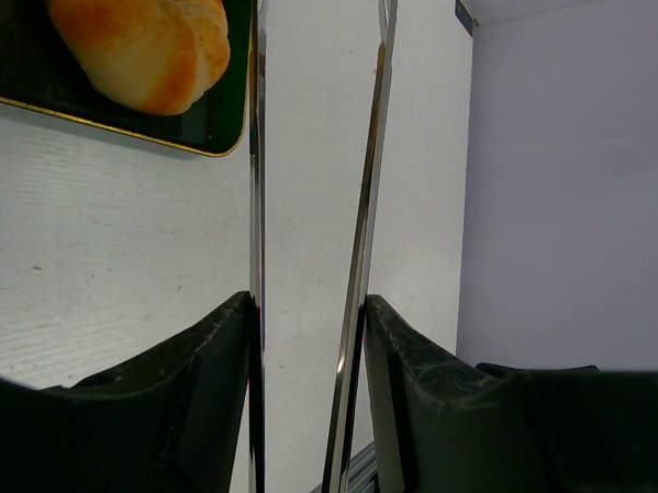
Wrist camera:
Between point 640,336 and point 154,275, the greater distance from the camera belongs to point 640,336.
Between point 6,6 and point 498,463, the greater distance from the camera belongs to point 6,6.
Between point 311,283 and point 634,205, the greater distance from the camera belongs to point 634,205.
The distance from point 154,275 to point 498,463 is 282 millimeters.
From the lens, point 571,14 is about 782 millimeters away.
The Euclidean distance from point 640,336 to point 6,6 measures 912 millimeters.
